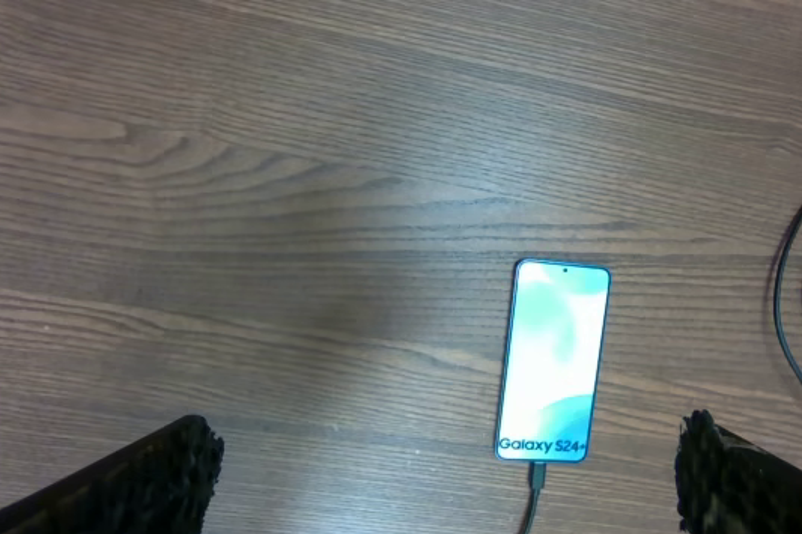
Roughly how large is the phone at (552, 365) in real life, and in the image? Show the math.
Actual size ≈ 15.8 cm
Edges: (541, 460), (565, 262)
Size in pixels = √((565 - 541)² + (460 - 262)²) = 199 px
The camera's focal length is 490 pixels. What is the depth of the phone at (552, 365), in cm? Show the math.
Depth = focal length · actual size / size in pixels = 490 · 15.8 / 199 = 38.9 cm
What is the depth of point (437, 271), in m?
0.367
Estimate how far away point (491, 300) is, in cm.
37.5
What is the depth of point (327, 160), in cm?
34.8
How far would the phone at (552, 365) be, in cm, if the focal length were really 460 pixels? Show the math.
Depth = focal length · actual size / size in pixels = 460 · 15.8 / 199 = 36.5 cm
